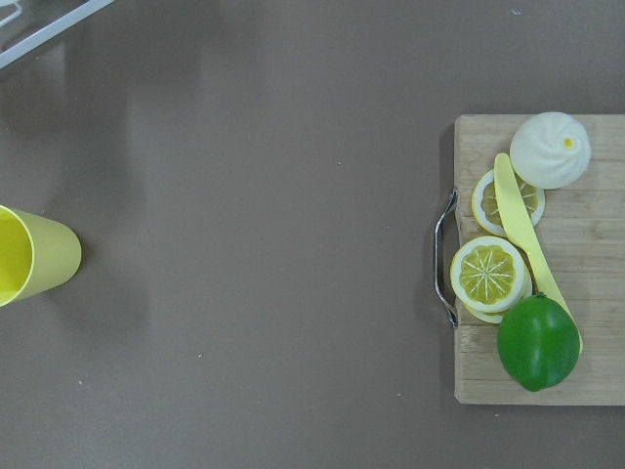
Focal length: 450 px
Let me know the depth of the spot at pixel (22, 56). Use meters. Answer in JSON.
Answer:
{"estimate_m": 0.407}
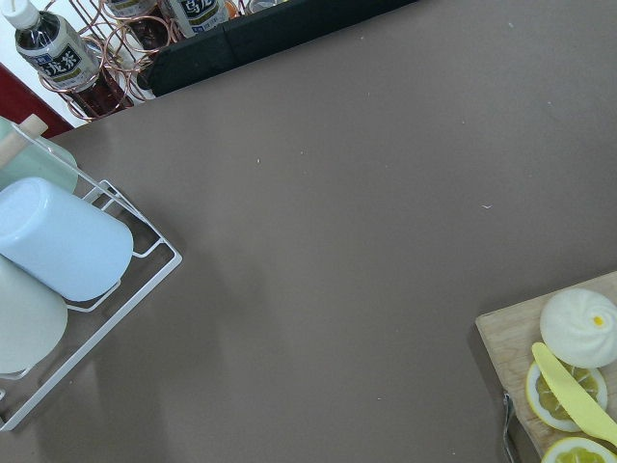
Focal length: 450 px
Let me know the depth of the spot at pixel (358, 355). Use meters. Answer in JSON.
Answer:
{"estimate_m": 0.390}
